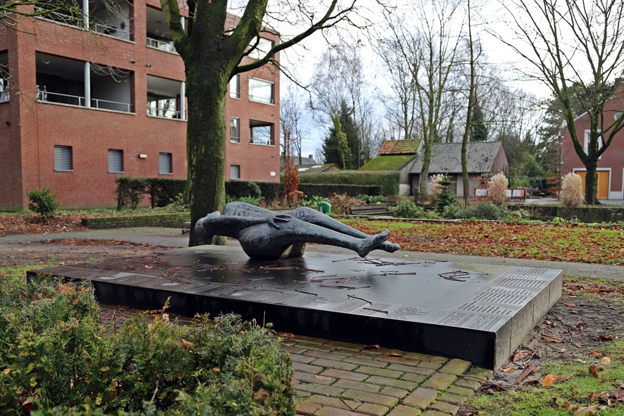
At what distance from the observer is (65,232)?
1562cm

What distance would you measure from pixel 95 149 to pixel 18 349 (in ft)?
84.3

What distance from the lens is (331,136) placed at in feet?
213

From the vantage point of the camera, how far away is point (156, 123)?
2980 centimetres

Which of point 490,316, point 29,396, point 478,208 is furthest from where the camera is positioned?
point 478,208

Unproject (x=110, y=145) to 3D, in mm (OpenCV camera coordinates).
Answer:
(-10312, -3229, 27297)

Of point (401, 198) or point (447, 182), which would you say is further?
point (401, 198)

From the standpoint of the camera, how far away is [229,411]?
80.4 inches

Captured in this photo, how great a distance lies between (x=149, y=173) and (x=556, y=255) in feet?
77.3

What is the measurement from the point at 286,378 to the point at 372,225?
1491 cm

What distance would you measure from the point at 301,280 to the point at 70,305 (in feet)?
9.07

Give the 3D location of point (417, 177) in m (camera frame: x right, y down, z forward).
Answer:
(10.24, -2.98, 51.88)

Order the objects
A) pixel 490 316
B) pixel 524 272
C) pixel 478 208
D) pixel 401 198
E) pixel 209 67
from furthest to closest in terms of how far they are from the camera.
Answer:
pixel 401 198
pixel 478 208
pixel 209 67
pixel 524 272
pixel 490 316

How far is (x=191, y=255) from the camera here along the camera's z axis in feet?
25.6

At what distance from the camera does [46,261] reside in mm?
9820

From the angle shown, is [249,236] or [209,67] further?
[209,67]

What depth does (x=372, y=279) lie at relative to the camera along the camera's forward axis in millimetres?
5941

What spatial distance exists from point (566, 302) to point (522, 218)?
14.5m

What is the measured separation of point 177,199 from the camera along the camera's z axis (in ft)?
75.3

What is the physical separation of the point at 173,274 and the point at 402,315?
298 cm

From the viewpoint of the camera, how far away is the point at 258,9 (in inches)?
453

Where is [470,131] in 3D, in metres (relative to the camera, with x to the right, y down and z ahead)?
(17.78, -8.53, 59.66)

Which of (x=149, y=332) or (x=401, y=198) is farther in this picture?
(x=401, y=198)
